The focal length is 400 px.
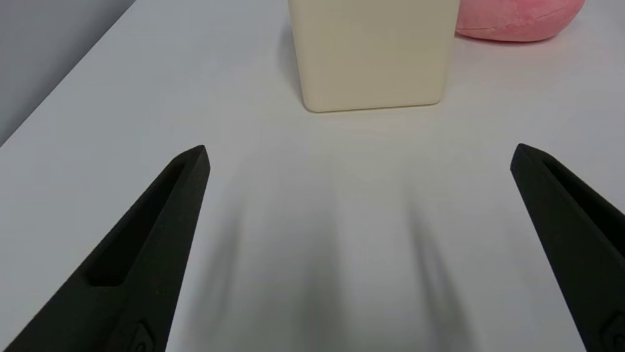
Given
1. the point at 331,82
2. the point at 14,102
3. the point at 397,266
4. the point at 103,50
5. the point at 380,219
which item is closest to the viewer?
the point at 397,266

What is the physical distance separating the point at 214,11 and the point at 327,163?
338 millimetres

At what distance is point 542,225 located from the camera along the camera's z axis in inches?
3.96

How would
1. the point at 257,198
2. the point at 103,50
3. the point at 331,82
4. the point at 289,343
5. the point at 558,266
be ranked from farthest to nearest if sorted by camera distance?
1. the point at 103,50
2. the point at 331,82
3. the point at 257,198
4. the point at 289,343
5. the point at 558,266

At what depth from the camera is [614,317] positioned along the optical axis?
0.07m

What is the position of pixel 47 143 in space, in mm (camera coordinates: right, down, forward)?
(-213, -26, 335)

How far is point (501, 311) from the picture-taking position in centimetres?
18.5

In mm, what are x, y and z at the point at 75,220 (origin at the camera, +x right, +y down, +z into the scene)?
(-152, 28, 266)

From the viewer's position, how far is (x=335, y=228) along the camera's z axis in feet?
0.77

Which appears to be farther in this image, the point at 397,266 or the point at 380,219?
the point at 380,219

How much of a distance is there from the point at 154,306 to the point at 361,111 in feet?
0.86

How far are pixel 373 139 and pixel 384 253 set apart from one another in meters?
0.10

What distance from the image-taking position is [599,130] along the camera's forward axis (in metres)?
0.27

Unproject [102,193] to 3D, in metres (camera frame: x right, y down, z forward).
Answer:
(-0.143, 0.012, 0.282)

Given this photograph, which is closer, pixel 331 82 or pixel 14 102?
pixel 331 82

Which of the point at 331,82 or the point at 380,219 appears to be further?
the point at 331,82

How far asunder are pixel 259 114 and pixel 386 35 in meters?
0.12

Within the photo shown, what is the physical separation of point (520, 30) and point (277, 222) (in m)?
0.28

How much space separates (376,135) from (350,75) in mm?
48

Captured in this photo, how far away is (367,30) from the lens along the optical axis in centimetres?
26.7

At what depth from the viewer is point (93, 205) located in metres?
0.27

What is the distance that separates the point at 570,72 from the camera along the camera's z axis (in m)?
0.33

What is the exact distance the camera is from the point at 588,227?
8.2 centimetres
